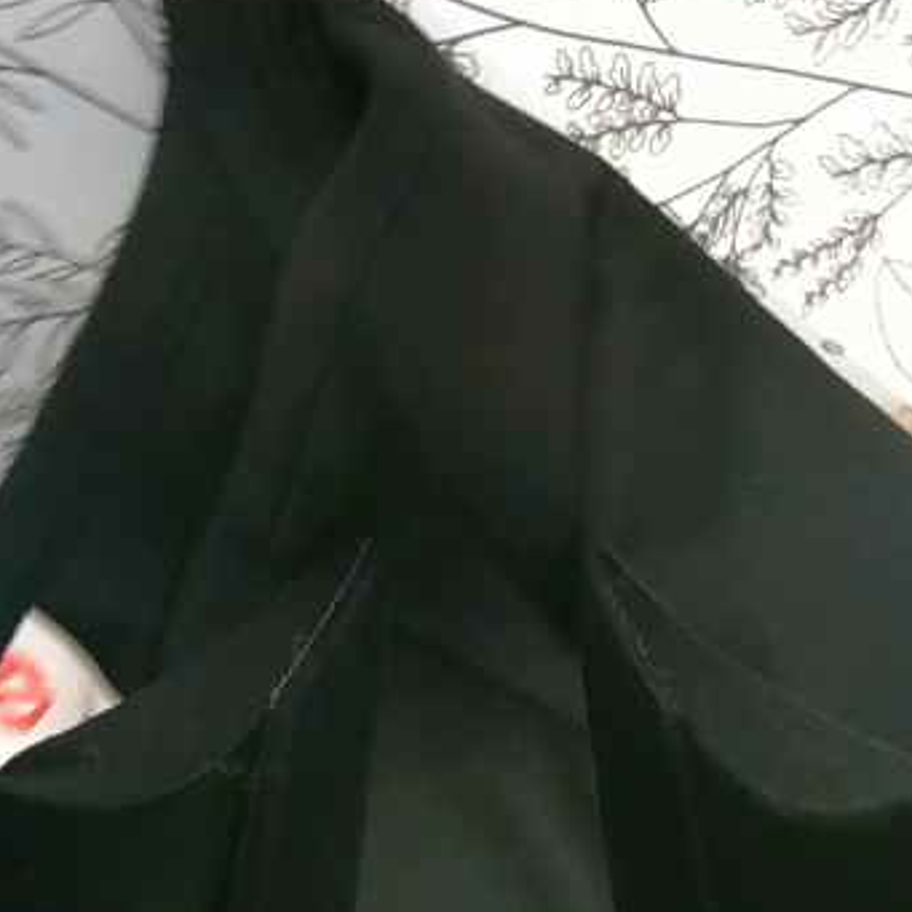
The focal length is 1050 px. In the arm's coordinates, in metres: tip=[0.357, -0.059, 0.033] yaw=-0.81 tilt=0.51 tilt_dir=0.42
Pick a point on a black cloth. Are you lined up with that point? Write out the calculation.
Black cloth: pixel (461, 405)
Where the gripper would land: (465, 539)
Offset right in the image ≈ -0.001 m
Offset up in the image ≈ 0.021 m
Image right, in the arm's axes = (cos(yaw), sin(yaw)) = (cos(-0.81), sin(-0.81)) = (0.689, -0.724)
Image up, in the arm's axes = (-sin(yaw), cos(yaw)) = (0.724, 0.689)
Move = offset right × image right + offset up × image up = -0.001 × (0.689, -0.724) + 0.021 × (0.724, 0.689) = (0.015, 0.015) m
Target = tip + move = (0.357, -0.059) + (0.015, 0.015) = (0.372, -0.044) m
Distance to move = √(0.015² + 0.015²) = 0.021 m
Lined up (within 0.02 m)? 0.021 ≥ 0.02, so no
